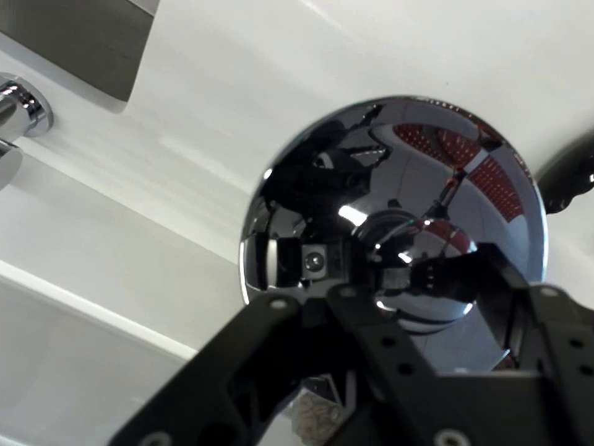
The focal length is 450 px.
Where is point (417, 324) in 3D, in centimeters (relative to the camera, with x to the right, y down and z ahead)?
(4.7, 4.0, 17.4)

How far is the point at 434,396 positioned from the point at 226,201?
347 millimetres

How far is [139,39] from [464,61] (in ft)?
0.740

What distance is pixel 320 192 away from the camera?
0.177 metres

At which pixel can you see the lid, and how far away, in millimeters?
[395,180], 175 millimeters

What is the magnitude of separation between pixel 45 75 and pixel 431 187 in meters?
0.326

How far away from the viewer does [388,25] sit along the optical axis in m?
0.280

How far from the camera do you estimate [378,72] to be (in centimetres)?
30.1

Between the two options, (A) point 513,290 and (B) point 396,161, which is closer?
(A) point 513,290

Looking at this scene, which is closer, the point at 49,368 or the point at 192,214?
the point at 49,368

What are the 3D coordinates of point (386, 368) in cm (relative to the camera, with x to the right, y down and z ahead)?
(1.7, 2.8, 8.7)

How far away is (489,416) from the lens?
81mm

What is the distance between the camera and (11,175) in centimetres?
36.4

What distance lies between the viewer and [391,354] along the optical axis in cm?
9.1

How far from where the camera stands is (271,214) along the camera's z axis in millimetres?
177

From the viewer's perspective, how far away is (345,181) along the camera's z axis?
176mm

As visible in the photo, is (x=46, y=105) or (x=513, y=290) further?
(x=46, y=105)

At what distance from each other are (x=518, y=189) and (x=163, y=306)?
12.29 inches
